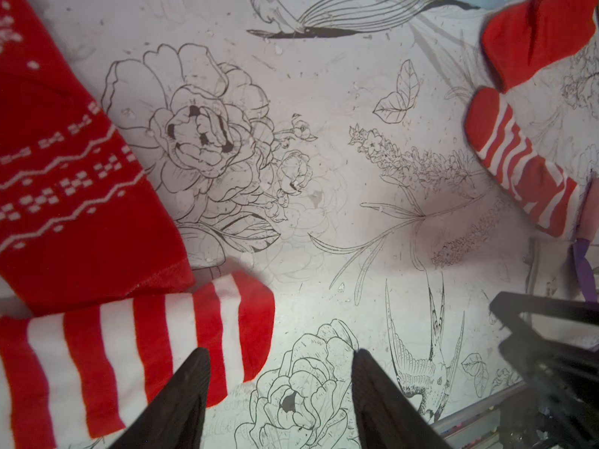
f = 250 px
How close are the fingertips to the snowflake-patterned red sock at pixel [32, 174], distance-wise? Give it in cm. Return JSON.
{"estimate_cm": 14.8}
